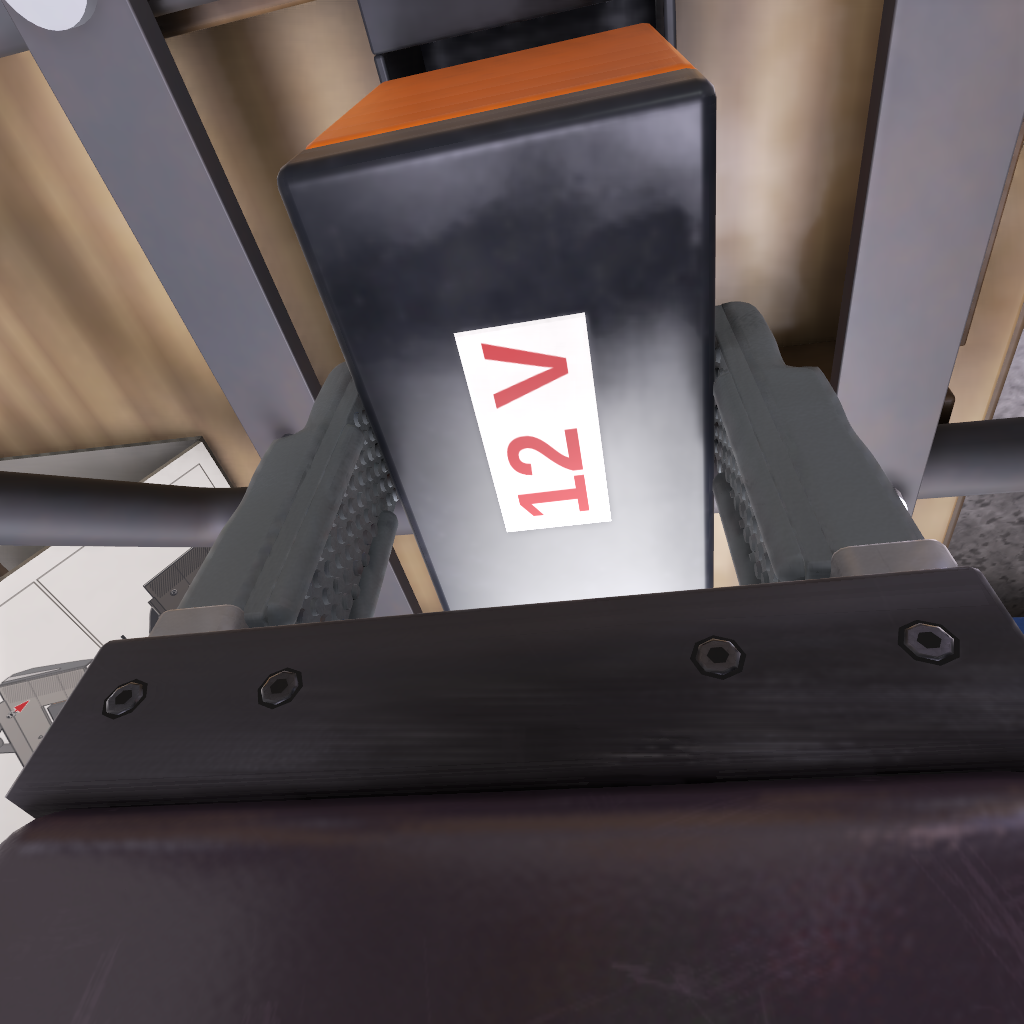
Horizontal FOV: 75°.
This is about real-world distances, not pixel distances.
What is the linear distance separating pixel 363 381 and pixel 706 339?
65 millimetres

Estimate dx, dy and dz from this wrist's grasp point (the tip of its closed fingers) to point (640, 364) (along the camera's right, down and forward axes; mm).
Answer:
(17, 1, -27)

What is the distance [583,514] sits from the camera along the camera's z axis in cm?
14.8

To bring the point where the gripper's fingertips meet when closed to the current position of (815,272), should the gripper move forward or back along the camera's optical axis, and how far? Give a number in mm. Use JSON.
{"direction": "forward", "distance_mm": 100}

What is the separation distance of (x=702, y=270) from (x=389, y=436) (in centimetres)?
6.8

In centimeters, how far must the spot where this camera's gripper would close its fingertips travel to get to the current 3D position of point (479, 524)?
3.4

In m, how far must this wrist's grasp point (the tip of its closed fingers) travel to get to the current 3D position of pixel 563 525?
0.031

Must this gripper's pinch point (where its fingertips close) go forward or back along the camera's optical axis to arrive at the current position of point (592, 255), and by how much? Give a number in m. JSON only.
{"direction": "back", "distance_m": 0.040}

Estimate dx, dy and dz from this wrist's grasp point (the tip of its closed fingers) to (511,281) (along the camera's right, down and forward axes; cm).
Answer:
(-0.7, -1.2, -3.6)

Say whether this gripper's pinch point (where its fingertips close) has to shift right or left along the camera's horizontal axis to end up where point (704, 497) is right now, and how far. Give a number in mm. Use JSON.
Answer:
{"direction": "right", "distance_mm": 35}

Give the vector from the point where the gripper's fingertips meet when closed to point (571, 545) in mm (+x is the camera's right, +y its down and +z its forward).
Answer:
(7, 36, 4)

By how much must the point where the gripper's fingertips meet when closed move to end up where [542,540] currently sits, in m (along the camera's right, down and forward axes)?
(0.000, 0.035, 0.004)

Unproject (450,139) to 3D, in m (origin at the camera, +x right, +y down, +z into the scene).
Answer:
(-0.009, -0.057, 0.102)

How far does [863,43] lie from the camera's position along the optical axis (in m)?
0.203

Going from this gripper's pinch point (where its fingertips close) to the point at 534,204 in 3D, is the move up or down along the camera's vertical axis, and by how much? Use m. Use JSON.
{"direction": "up", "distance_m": 0.021}

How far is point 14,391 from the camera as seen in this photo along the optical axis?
332 mm

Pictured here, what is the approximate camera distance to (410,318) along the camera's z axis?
0.120 meters

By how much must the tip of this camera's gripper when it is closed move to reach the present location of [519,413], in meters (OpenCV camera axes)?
(-0.005, 0.008, -0.019)

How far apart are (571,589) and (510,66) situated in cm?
11.8

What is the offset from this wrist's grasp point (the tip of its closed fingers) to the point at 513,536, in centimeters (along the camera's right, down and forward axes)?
(-0.7, 3.4, 0.4)
